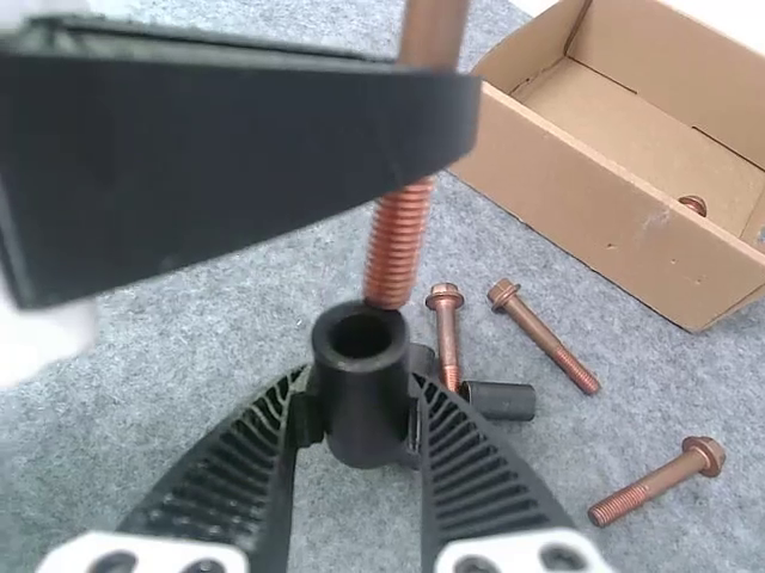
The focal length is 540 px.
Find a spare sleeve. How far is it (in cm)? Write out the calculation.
Pixel: (501, 399)
Edges: (497, 382), (497, 420)
Span in pixels = 420 − 382 = 38 px
Actual span ≈ 1.8 cm
Distance = focal length × actual span ÷ span in pixels = 540 × 1.8 ÷ 38 = 25.6 cm
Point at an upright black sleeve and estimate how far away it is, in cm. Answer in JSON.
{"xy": [360, 379], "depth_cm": 9.6}
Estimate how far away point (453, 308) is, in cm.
28.7
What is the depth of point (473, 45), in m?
0.435
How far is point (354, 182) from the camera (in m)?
0.071
